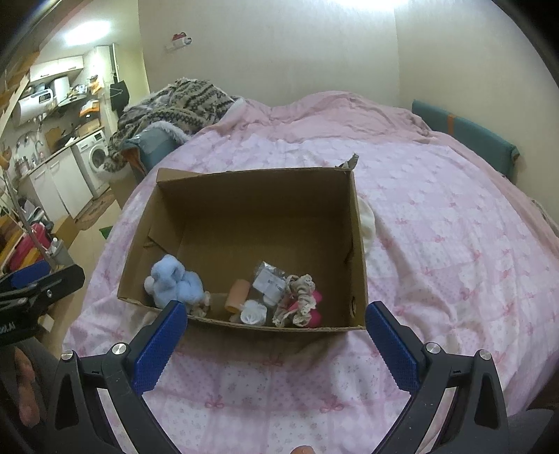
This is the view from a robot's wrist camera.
How far does the camera sit from pixel <238, 285> (centimeters)? Return JSON. -> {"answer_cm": 28.7}
Next: depth of pixel <127, 89> minus depth of pixel <261, 127>. Report lengths in centimeters. Return JSON. -> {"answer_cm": 90.9}
From the camera's point of view, is the pink bedspread at <437, 251> more than 63 cm away? Return JSON. -> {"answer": false}
What's the distance from my viewpoint to pixel <459, 260> (centimeters)? Return JSON. -> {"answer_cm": 28.1}
Work out how far pixel <327, 326> is from the camera's viewpoint. Report lengths in centimeters. Return JSON. -> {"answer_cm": 25.5}
Check whether pixel <135, 216> lies at a greater depth than pixel <441, 295>. Return JSON. -> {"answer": true}
distance pixel <459, 260> and the pink bedspread at <437, 251>
Report lengths in centimeters. Return JSON. -> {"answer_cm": 5.0}
